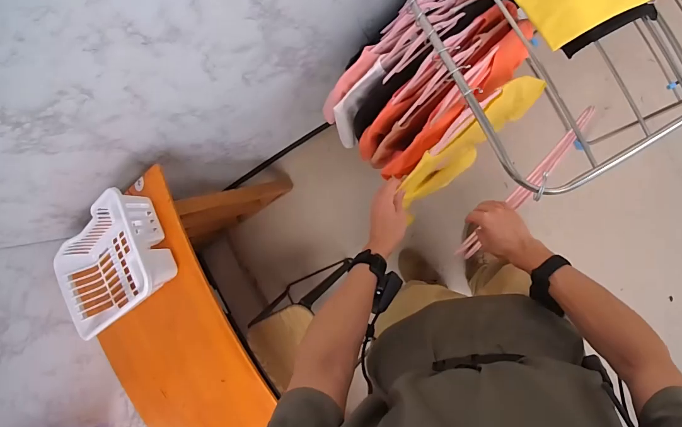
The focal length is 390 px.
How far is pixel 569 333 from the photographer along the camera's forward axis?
0.428m

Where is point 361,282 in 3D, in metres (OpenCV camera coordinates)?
(0.026, 0.092, 0.518)

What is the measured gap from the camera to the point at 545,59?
1.146 meters

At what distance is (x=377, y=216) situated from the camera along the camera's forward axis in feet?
2.073

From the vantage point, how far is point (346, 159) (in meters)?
1.543

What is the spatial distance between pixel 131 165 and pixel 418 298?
791 millimetres

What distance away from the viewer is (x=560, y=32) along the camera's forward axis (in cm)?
49.2

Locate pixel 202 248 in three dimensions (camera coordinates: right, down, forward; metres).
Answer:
(-0.604, 0.149, 1.595)

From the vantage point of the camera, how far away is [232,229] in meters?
1.464

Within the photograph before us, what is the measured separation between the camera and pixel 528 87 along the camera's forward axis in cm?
75.3

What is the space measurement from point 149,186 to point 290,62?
455 millimetres

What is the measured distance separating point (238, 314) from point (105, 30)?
4.262ft

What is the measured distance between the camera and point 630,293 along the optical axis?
1.235 m

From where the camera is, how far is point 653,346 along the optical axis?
28.4 cm

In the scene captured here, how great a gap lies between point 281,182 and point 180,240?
68.8 centimetres

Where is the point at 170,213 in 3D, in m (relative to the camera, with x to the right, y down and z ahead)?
(-0.406, 0.003, 0.848)

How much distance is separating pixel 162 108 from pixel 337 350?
64.7 cm
